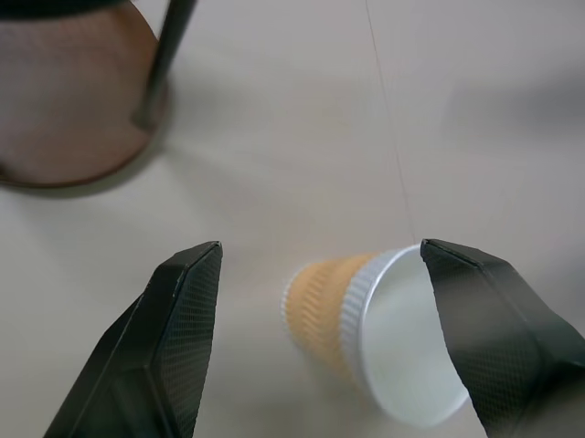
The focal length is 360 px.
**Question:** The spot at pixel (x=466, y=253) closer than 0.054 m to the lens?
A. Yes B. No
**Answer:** B

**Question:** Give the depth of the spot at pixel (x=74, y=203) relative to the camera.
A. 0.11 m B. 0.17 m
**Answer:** B

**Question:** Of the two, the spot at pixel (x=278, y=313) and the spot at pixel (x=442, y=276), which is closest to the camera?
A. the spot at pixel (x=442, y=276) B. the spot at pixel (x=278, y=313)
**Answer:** A

